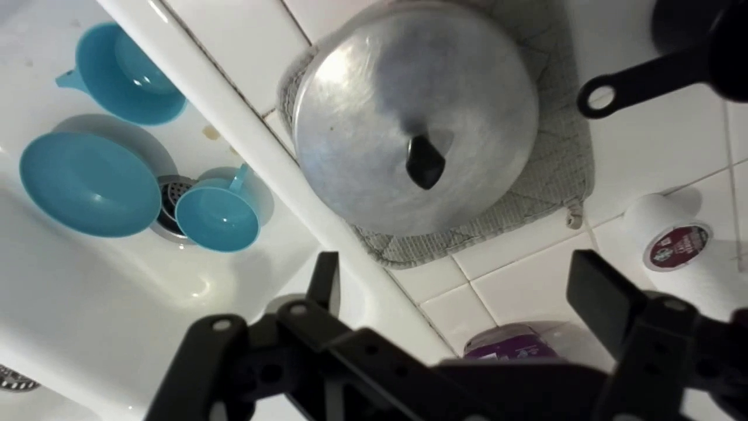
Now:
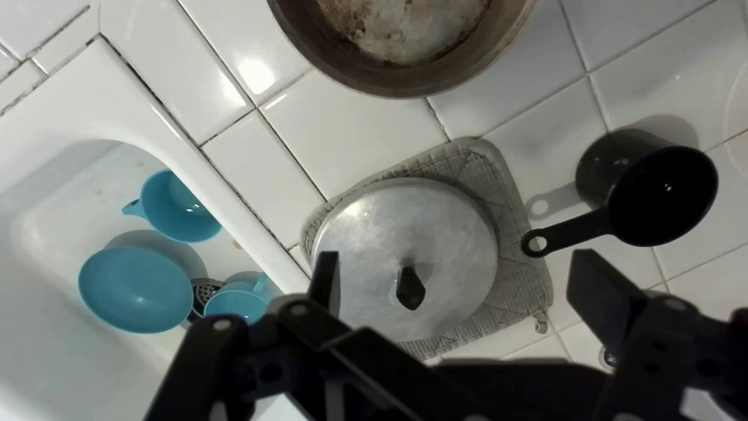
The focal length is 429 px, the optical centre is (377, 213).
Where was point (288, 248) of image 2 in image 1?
[264, 115]
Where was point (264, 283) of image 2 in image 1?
[243, 178]
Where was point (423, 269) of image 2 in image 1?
[440, 139]
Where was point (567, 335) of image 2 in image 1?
[601, 232]
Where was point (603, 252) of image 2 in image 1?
[665, 126]
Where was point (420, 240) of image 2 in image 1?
[438, 95]
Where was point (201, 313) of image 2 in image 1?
[172, 215]
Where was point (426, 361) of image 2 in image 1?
[434, 262]
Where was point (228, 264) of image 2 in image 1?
[200, 156]
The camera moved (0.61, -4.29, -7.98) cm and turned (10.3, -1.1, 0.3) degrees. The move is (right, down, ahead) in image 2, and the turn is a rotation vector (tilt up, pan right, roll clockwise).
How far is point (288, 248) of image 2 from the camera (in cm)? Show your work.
Match in image 1: (264, 115)
Lens distortion: small
Corrected for the turn = (264, 115) rotated by (-10.3, 1.1, -0.3) degrees = (275, 195)
Parallax in y = 195 - 248 = -53 px
Pixels from centre = 195 - 213 = -18 px
Depth = (focal length * move down - pixels from centre * move ahead) / parallax = (429 * (-4.29) - (-18) * (-7.98)) / (-53) = (-1840.41 - 143.64) / (-53) = -1984.05 / (-53) = 37.4 cm
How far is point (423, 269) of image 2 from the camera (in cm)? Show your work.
Match in image 1: (440, 139)
Lens distortion: small
Corrected for the turn = (440, 139) rotated by (-10.3, 1.1, -0.3) degrees = (447, 216)
Parallax in y = 216 - 269 = -53 px
Pixels from centre = 216 - 213 = 3 px
Depth = (focal length * move down - pixels from centre * move ahead) / parallax = (429 * (-4.29) - 3 * (-7.98)) / (-53) = (-1840.41 - (-23.94)) / (-53) = -1816.47 / (-53) = 34.3 cm
